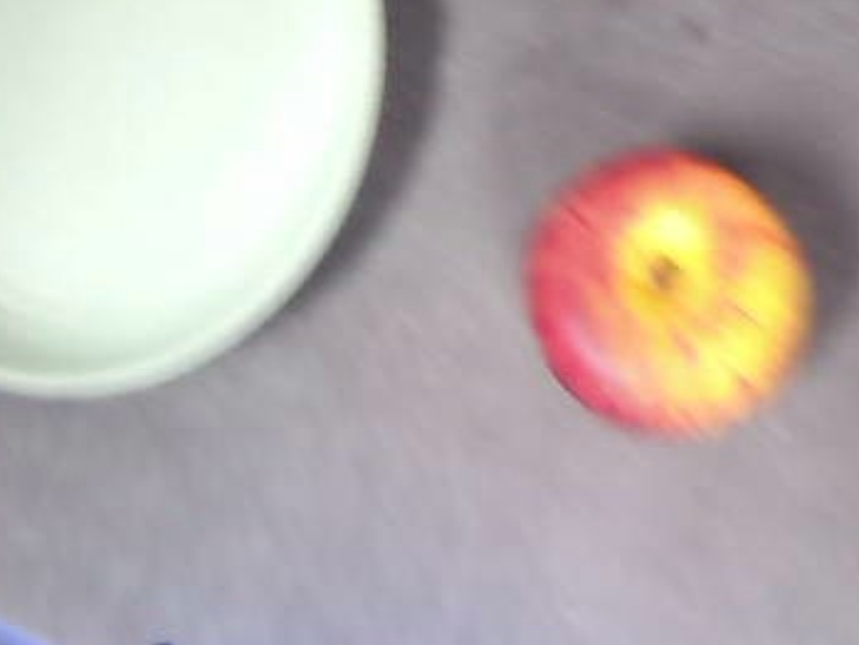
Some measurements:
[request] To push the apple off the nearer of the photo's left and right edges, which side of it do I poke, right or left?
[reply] left
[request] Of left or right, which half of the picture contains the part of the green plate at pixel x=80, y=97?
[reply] left
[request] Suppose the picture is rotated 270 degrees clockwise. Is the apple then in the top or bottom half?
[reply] top
